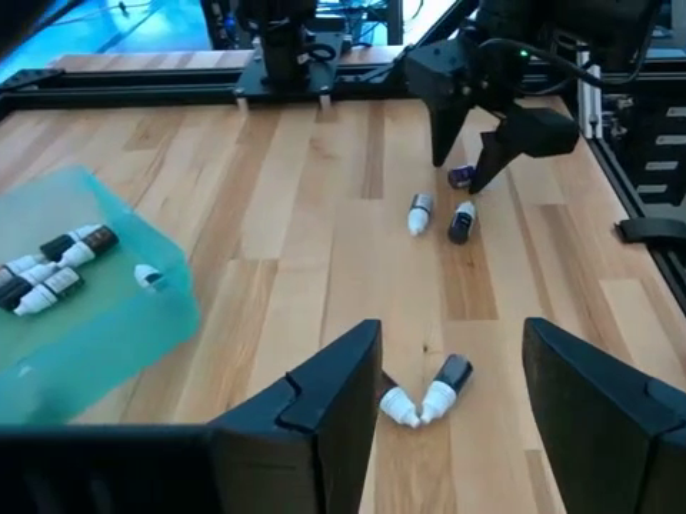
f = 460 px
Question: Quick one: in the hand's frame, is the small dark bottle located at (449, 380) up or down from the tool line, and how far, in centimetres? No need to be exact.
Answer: down 12

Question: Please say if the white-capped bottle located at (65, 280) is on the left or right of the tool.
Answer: left

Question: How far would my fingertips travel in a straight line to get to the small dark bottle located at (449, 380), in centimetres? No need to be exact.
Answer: 19

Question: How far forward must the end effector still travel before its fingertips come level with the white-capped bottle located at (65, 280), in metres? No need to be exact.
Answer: 0.24

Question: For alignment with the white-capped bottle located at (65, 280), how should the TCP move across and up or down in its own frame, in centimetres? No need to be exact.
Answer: left 29, then down 8

